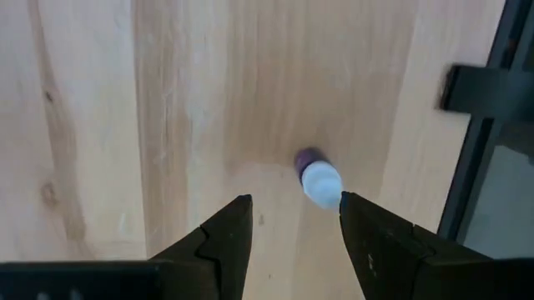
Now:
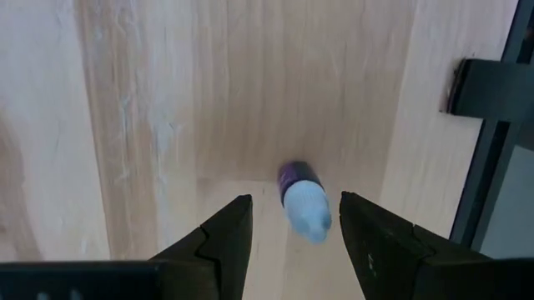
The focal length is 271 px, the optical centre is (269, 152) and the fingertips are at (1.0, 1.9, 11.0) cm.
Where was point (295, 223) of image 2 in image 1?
[312, 196]
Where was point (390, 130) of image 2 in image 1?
[391, 123]
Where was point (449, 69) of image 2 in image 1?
[442, 73]
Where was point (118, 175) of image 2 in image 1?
[156, 155]
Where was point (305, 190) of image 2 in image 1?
[321, 168]
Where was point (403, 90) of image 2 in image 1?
[403, 89]
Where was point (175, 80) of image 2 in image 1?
[211, 77]
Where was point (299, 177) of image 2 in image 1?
[314, 159]
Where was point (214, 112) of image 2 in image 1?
[243, 105]
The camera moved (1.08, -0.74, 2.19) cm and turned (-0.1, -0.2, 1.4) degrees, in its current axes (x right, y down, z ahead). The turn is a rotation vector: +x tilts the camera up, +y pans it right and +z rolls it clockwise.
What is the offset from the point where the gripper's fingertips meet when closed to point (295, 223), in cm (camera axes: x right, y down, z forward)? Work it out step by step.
In image 1: (312, 196)
Lens distortion: small
With the camera's turn undone = (312, 196) rotated by (0.1, 0.2, -1.4) degrees = (314, 194)
Disparity in y = 194 - 223 = -29 px
Pixels from centre = 194 - 152 = 42 px
Depth = (focal length * move down - pixels from centre * move ahead) / disparity = (271 * (-0.74) - 42 * 2.19) / (-29) = (-200.54 - 91.98) / (-29) = -292.52 / (-29) = 10.1 cm
Right of the camera = (x - centre x) * depth / focal length = (295 - 269) * 10.1 / 271 = 1.0 cm
Down from the camera = (y - centre y) * depth / focal length = (223 - 152) * 10.1 / 271 = 2.6 cm
Offset = (right, down, depth) - fingertips = (1.0, 2.6, 10.1) - (1.0, 1.9, 11.0) = (0.0, 0.7, -0.9) cm
Is that point where the fingertips would close? yes
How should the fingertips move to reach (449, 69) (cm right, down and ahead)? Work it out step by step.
In image 1: (442, 73)
Lens distortion: small
With the camera's turn undone = (442, 73) rotated by (0.1, 0.2, -1.4) degrees = (441, 68)
Disparity in x = 441 - 449 = -8 px, too small to triangulate
Depth by eye ~ 12.4 cm
Right of the camera = (x - centre x) * depth / focal length = (449 - 269) * 12.4 / 271 = 8.2 cm
Down from the camera = (y - centre y) * depth / focal length = (69 - 152) * 12.4 / 271 = -3.8 cm
Offset = (right, down, depth) - fingertips = (8.2, -3.8, 12.4) - (1.0, 1.9, 11.0) = (7.2, -5.7, 1.4) cm
Is that point where the fingertips would close? no
